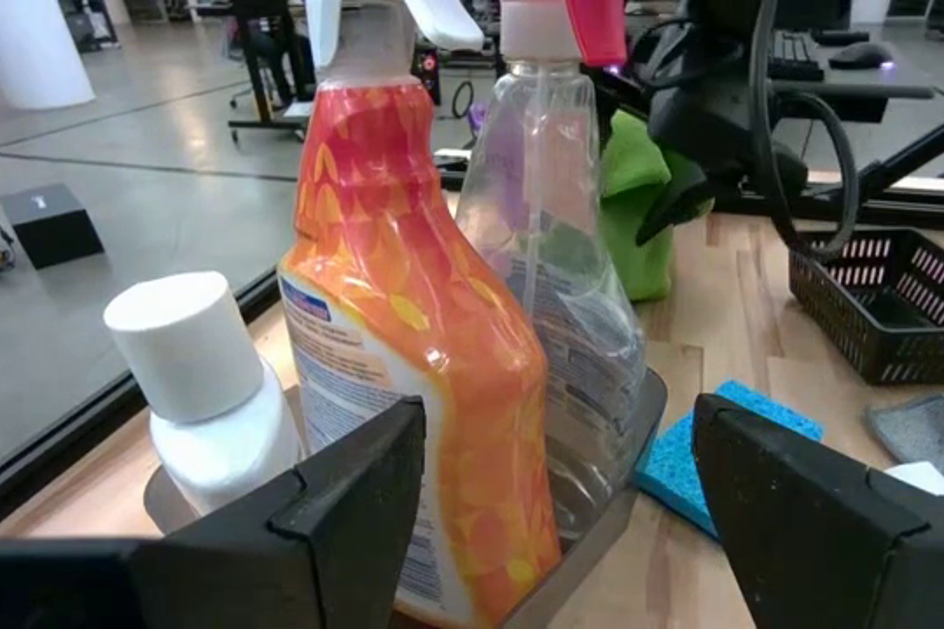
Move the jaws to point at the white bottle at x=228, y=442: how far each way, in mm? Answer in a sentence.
Lining the jaws up with the white bottle at x=228, y=442 requires a translation of 78 millimeters left and 18 millimeters down.
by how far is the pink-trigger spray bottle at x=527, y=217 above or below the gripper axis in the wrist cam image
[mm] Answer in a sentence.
Viewed through the wrist-mounted camera, the pink-trigger spray bottle at x=527, y=217 is displaced vertically from the gripper's boresight by 18 millimeters up.
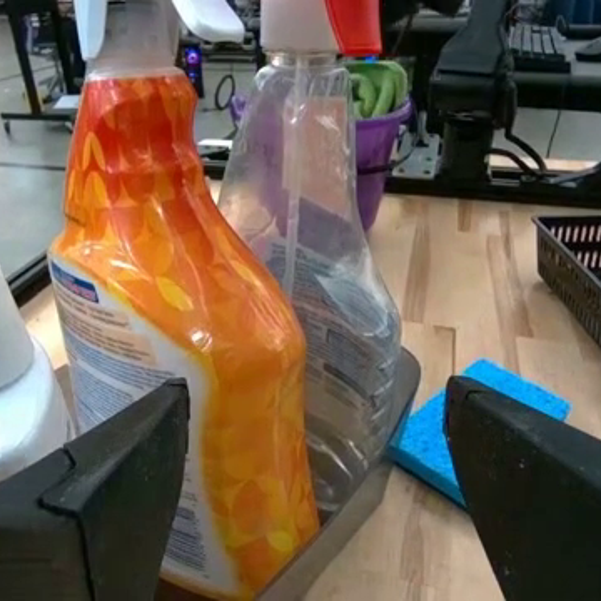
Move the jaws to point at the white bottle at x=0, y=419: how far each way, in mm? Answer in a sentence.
Lining the jaws up with the white bottle at x=0, y=419 requires a translation of 77 millimeters left and 17 millimeters down.
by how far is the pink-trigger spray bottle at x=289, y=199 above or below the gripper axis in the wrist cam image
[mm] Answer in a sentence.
Viewed through the wrist-mounted camera, the pink-trigger spray bottle at x=289, y=199 is displaced vertically from the gripper's boresight by 21 millimeters up.
